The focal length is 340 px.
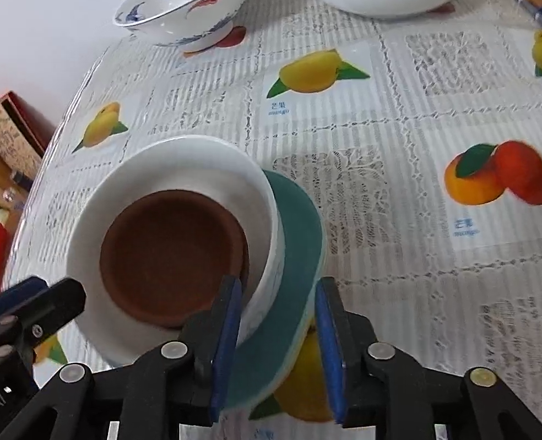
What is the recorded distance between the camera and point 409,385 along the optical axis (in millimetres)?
66

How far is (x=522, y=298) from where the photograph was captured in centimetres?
15.1

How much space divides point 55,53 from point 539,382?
0.763 metres

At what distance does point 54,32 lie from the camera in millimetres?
444

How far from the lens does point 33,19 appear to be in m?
0.413

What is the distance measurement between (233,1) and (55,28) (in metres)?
0.381

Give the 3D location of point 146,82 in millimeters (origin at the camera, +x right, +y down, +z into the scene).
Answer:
(-148, -160, 359)

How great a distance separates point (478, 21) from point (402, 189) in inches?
9.17

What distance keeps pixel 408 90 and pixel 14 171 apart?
0.676m

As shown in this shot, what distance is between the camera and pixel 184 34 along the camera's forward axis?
31.3 cm

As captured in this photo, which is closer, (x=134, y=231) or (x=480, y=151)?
(x=134, y=231)

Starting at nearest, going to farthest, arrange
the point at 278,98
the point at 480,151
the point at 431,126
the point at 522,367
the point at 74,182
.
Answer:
the point at 522,367 → the point at 480,151 → the point at 431,126 → the point at 278,98 → the point at 74,182

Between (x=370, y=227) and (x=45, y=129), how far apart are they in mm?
769

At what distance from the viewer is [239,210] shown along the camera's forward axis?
17.0 centimetres

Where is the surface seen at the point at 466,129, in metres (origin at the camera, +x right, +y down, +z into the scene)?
(0.142, -0.064, 0.210)

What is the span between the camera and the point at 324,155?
9.28 inches

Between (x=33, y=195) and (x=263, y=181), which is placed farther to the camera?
(x=33, y=195)

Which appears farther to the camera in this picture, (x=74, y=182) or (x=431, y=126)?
(x=74, y=182)

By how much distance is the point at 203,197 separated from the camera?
0.170m

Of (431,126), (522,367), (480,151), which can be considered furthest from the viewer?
(431,126)

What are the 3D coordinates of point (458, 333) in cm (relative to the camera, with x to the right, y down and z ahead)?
(10.1, 6.3, 15.7)

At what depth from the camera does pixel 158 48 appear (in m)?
0.400

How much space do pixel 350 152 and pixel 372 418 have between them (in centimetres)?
19.1
